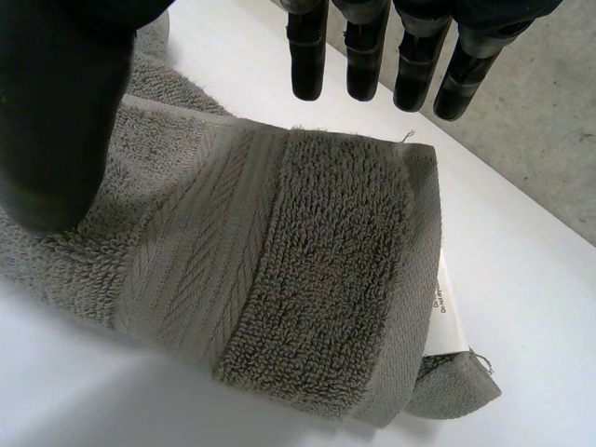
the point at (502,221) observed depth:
46.0 cm
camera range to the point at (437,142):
55.5 cm
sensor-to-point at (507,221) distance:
46.5 cm
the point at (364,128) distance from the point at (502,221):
21.0 cm
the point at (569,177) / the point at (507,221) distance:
15.1 cm
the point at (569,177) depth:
52.3 cm
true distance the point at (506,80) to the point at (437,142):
13.0 cm
